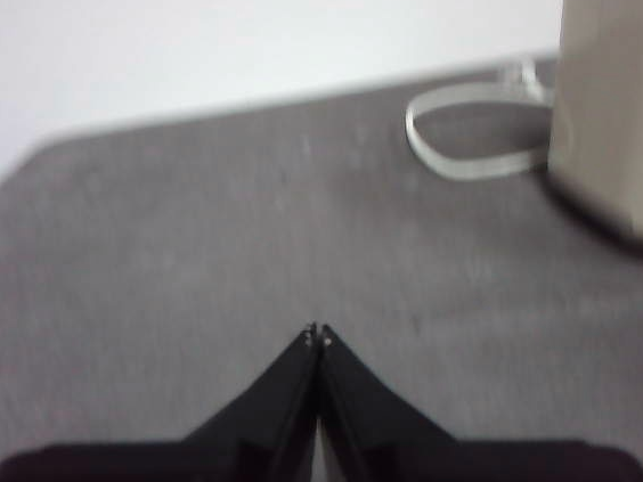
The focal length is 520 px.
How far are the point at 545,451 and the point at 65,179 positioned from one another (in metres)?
0.641

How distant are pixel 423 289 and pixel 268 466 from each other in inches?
10.96

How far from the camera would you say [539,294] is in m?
0.320

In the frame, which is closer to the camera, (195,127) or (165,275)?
(165,275)

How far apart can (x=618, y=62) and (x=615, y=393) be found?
18.3cm

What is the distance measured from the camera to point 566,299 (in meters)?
0.312

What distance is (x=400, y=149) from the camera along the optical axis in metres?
0.539

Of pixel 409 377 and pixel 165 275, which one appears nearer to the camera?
pixel 409 377

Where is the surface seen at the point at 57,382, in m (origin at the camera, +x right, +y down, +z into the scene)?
(-0.161, 0.086, 0.316)

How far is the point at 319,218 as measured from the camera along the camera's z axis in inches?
17.33

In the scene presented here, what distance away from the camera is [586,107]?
13.18 inches

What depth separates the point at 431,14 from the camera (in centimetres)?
72.5

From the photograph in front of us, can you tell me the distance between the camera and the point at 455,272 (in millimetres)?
350

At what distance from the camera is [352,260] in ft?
1.245

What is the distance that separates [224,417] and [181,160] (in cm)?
55.1

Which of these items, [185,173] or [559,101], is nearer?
[559,101]

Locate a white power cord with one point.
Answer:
(473, 169)

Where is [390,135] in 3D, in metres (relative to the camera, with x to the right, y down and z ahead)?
(0.077, -0.119, 0.578)
